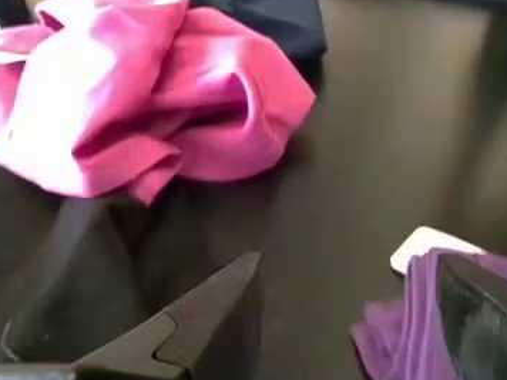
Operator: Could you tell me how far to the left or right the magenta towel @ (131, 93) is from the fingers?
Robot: Roughly 10.7cm to the left for the magenta towel @ (131, 93).
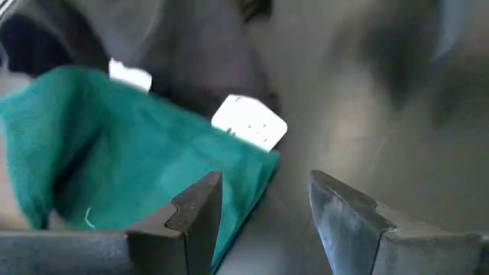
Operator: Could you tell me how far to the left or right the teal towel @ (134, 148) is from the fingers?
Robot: Roughly 9.8cm to the left for the teal towel @ (134, 148).
